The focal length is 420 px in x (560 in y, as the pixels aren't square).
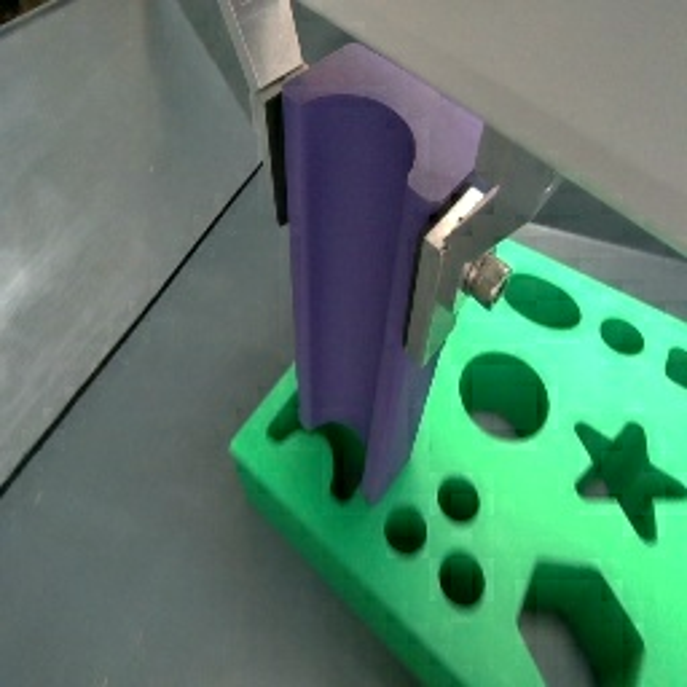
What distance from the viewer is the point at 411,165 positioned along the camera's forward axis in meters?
0.129

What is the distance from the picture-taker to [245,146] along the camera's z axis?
1.613ft

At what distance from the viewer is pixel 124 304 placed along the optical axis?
0.368 metres

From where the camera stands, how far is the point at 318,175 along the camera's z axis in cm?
15.4

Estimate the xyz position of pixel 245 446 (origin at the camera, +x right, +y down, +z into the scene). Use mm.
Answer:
(-53, 45, 245)

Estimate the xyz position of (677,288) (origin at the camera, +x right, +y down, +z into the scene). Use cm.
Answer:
(29.6, -3.6, 35.9)

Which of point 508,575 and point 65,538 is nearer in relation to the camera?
point 508,575

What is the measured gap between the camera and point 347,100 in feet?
0.453

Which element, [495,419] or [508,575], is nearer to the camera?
[508,575]

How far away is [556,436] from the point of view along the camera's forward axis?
0.236 meters

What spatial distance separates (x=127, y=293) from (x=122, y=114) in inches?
5.64

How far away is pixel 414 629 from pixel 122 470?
0.220 m

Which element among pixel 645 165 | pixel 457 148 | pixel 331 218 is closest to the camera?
pixel 645 165

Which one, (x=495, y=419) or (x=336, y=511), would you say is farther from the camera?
(x=495, y=419)

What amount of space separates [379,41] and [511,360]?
8.87 inches

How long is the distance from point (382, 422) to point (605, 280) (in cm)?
29.5

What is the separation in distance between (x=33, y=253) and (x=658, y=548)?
1.448ft

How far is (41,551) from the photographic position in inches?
10.70

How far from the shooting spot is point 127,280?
37.4cm

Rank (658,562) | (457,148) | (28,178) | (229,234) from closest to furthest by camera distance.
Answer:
(457,148) → (658,562) → (28,178) → (229,234)

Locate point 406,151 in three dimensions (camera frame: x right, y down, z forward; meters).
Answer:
(0.022, -0.045, 0.132)

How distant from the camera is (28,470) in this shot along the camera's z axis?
30.4 cm

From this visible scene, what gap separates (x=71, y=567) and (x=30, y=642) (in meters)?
0.034
